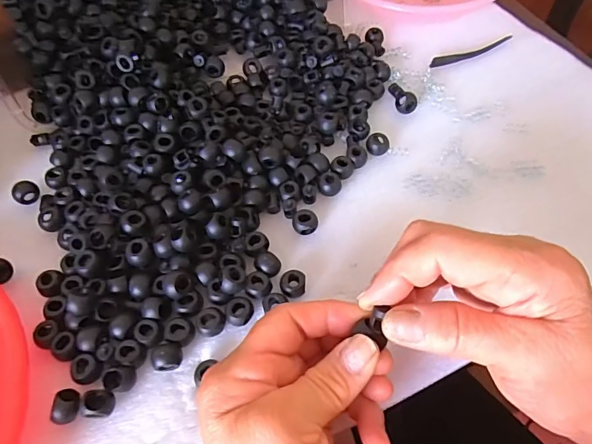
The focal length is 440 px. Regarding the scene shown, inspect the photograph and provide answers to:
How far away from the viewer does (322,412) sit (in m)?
0.19

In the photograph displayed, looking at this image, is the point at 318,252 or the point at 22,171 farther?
the point at 22,171

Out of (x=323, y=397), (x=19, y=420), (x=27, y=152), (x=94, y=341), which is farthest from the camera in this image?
(x=27, y=152)

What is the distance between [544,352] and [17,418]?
252mm

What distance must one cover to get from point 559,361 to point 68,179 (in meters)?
0.33

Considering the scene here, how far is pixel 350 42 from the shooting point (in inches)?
15.68

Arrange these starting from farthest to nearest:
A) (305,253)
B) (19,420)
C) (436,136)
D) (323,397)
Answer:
(436,136) → (305,253) → (19,420) → (323,397)

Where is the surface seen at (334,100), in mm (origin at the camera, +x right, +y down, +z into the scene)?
(32, -100, 365)

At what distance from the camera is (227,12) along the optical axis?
427mm

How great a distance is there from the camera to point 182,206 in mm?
304

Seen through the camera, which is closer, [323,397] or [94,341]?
[323,397]

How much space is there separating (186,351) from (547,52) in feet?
1.30

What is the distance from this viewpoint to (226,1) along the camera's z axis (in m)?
0.43

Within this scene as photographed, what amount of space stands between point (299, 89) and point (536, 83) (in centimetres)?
20.3

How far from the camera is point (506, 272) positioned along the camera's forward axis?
7.09 inches

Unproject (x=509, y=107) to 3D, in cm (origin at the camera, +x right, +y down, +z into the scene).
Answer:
(17.9, -9.6, 36.6)

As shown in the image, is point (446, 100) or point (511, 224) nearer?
point (511, 224)

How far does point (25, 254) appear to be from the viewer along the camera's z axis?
319 mm

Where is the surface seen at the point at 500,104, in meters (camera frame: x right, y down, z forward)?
(0.172, -0.099, 0.368)

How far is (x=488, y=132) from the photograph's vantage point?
1.157 feet

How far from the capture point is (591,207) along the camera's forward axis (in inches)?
12.38

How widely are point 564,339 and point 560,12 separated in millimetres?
722
